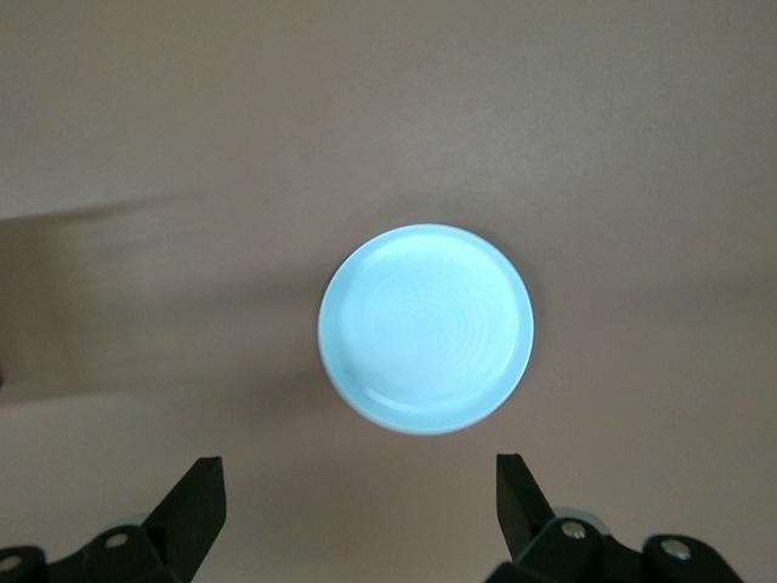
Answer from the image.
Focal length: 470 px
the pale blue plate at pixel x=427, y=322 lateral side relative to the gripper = right
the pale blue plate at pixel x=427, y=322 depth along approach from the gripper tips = 10 inches
